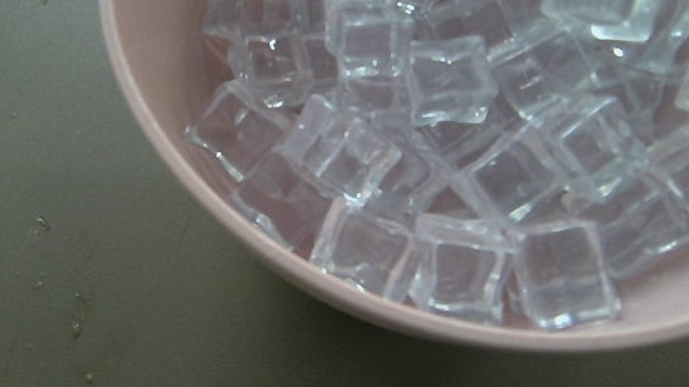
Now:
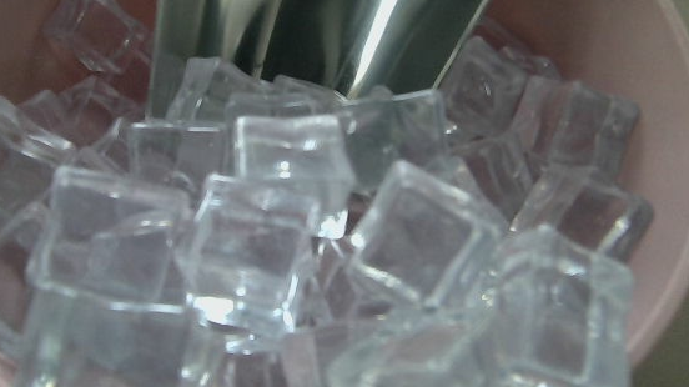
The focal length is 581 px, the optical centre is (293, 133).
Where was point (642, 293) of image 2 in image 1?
out of view
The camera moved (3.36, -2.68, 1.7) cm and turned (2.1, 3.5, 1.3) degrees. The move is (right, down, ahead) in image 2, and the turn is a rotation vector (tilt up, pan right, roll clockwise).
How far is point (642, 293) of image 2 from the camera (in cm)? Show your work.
Same point in image 1: out of view, so can't triangulate
Estimated depth ≈ 13.4 cm
